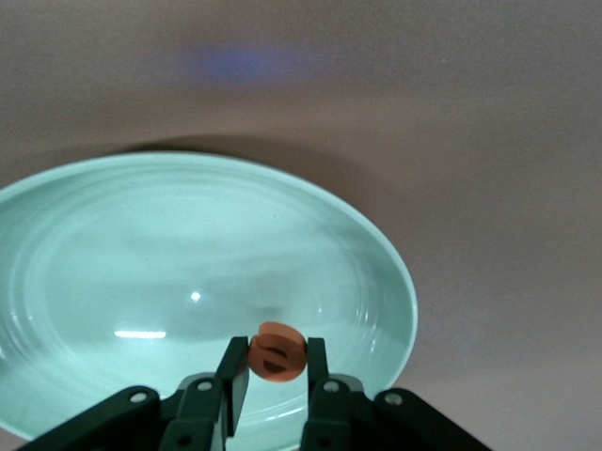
A straight line from the green plate at pixel column 141, row 263 to the spot at pixel column 581, row 262 would be 8.6 in long.
From where the picture was taken, the green plate at pixel column 141, row 263 is about 6.0 in away.
Going straight from the spot at pixel column 77, row 312 to the spot at pixel column 492, row 205 covers 7.6 in.
distance from the spot at pixel column 256, row 261 to the spot at pixel column 394, row 312 is roughly 2.6 in
